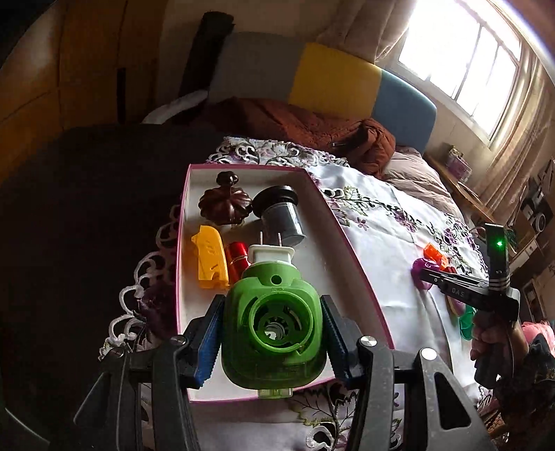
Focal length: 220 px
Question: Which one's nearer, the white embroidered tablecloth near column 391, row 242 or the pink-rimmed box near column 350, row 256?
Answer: The pink-rimmed box.

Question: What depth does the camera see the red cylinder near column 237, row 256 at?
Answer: Around 20.8 cm.

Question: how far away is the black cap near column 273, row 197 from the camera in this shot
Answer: Around 24.7 cm.

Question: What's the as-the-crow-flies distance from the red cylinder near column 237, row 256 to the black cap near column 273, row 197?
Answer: Around 8.1 cm.

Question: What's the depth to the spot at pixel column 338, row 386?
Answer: Around 16.0 cm.

